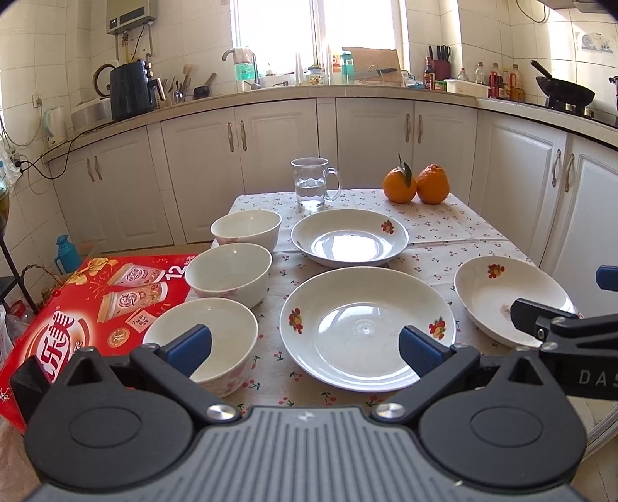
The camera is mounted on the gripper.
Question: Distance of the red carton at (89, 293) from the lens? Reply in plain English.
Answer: 0.43 m or so.

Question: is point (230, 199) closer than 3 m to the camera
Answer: Yes.

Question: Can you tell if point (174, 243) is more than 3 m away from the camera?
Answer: No.

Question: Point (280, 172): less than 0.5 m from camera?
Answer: No.

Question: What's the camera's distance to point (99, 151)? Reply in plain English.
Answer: Depth: 1.15 m.

